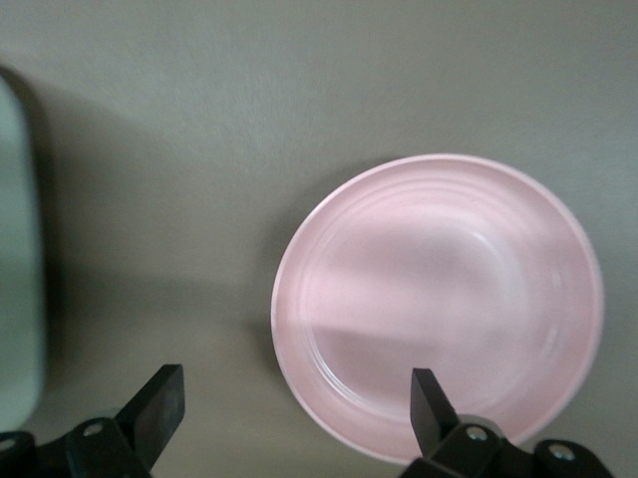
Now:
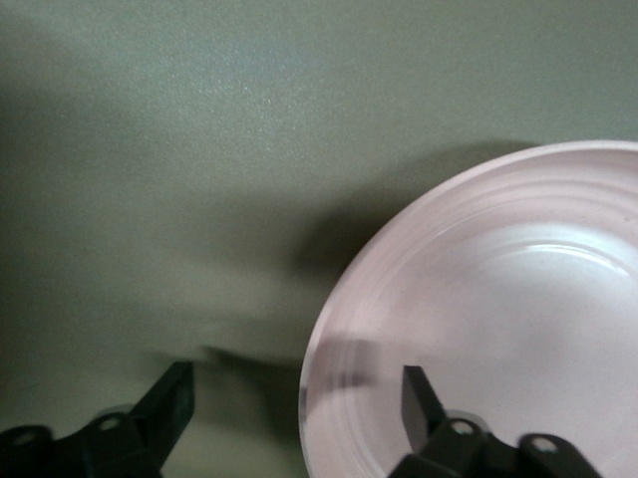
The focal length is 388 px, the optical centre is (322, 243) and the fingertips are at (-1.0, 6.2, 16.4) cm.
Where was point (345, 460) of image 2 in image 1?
[313, 376]
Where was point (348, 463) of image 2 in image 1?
[315, 378]
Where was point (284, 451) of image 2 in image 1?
[275, 377]
